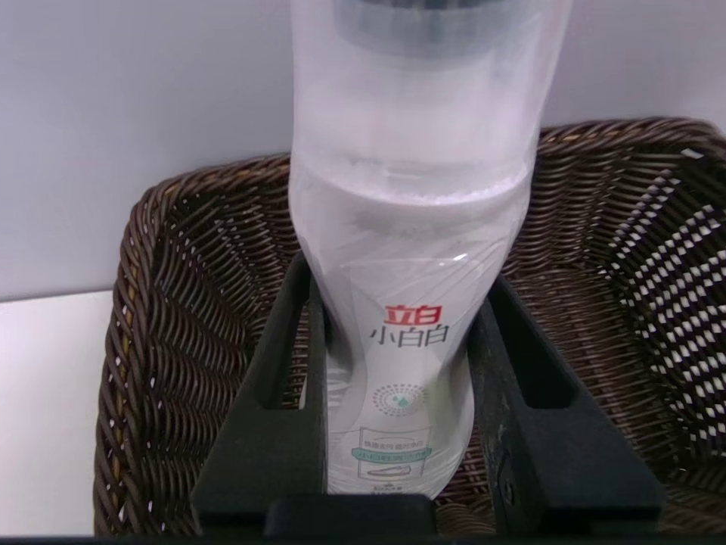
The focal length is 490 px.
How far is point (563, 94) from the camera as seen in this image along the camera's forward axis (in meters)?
0.24

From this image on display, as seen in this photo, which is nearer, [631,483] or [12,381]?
[631,483]

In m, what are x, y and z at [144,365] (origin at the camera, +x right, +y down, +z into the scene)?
(-0.090, 0.038, 0.198)

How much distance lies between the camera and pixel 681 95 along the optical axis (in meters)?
0.24

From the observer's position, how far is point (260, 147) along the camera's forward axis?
24.4 cm

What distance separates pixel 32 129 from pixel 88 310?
14.3cm

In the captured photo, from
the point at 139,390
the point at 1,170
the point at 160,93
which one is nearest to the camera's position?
the point at 139,390

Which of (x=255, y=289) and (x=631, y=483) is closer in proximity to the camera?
(x=631, y=483)

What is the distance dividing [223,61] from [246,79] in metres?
0.01

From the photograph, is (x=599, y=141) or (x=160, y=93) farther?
(x=599, y=141)

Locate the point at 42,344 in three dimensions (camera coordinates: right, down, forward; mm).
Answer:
(-210, 47, 312)

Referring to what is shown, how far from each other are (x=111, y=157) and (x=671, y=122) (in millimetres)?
281

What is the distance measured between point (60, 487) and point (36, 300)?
0.13 meters

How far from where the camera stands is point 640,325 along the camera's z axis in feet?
0.94

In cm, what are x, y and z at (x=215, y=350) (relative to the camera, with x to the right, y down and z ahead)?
(-7.8, 4.1, 25.6)

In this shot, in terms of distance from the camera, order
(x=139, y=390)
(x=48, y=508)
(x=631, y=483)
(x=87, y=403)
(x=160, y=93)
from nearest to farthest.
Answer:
(x=631, y=483) < (x=139, y=390) < (x=160, y=93) < (x=48, y=508) < (x=87, y=403)

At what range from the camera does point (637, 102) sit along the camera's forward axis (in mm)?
246

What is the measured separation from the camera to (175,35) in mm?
190

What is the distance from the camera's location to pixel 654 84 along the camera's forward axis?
23.7cm

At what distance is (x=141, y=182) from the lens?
0.25 meters

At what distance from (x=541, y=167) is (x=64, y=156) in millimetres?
238

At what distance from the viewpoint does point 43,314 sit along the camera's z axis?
0.32m

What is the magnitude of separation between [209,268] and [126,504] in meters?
0.12
